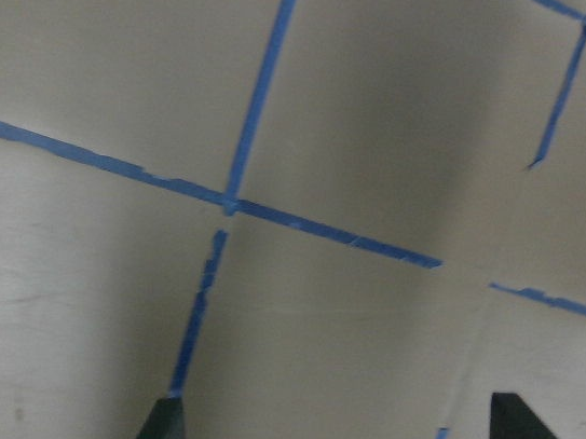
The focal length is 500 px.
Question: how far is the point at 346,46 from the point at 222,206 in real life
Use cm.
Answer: Best guess: 14.9 cm.

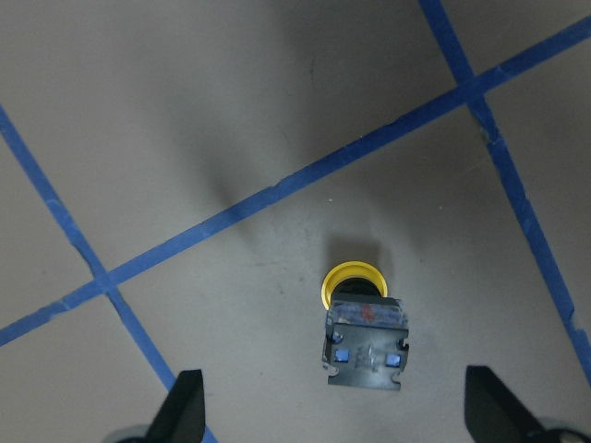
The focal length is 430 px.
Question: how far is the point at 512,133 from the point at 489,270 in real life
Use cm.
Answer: Best guess: 7.9 cm.

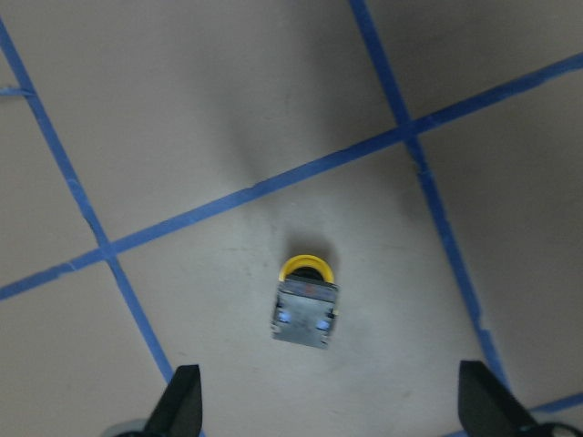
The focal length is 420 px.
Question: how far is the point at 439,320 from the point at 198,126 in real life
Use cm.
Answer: Best guess: 22.6 cm.

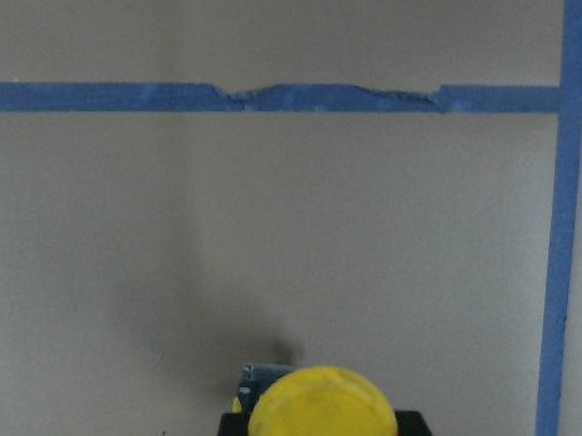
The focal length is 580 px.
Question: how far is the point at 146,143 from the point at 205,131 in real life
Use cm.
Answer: Best guess: 2.1 cm.

